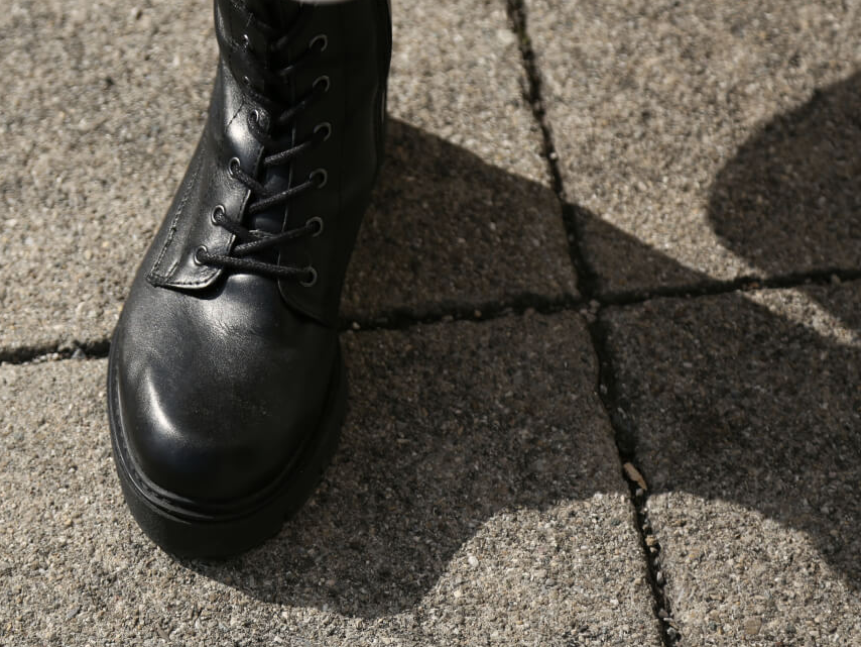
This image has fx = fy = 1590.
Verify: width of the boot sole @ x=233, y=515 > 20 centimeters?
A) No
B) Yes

A

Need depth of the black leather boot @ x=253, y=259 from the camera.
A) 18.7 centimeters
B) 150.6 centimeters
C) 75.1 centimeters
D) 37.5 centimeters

C

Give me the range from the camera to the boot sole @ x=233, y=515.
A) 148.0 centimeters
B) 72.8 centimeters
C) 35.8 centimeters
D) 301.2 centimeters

B

